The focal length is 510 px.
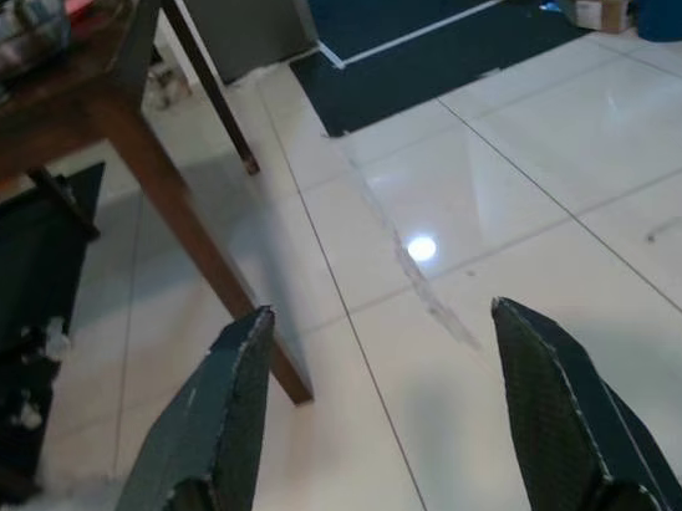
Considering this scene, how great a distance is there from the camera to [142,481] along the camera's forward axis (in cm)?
6.6

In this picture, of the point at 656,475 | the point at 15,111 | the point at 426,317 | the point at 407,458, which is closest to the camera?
the point at 656,475

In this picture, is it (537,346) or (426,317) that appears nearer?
(537,346)

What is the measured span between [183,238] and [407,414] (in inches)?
19.71

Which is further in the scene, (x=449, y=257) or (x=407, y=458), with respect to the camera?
(x=449, y=257)

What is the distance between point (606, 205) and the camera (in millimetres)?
1101

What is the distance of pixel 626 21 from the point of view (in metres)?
1.58

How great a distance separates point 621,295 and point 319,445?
62.1cm

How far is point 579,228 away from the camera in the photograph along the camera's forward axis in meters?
1.08

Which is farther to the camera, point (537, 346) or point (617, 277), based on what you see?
point (617, 277)

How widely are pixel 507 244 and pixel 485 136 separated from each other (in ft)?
1.45

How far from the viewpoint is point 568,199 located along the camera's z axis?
1.15m

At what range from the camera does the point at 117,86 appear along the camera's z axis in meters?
0.55

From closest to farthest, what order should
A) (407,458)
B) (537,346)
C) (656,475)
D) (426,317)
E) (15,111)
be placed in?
(656,475) < (537,346) < (15,111) < (407,458) < (426,317)

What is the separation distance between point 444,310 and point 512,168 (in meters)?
0.47

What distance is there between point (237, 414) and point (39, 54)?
0.69m

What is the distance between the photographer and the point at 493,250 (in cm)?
111.2

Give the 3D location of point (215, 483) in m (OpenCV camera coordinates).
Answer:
(-0.017, 0.031, 0.069)

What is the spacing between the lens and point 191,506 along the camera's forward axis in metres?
0.07

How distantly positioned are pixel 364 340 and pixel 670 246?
0.62 meters

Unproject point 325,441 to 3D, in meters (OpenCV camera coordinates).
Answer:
(-0.028, 0.336, 0.915)

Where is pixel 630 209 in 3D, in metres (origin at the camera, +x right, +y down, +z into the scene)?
(0.616, -0.098, 1.073)

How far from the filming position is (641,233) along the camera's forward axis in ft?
3.35
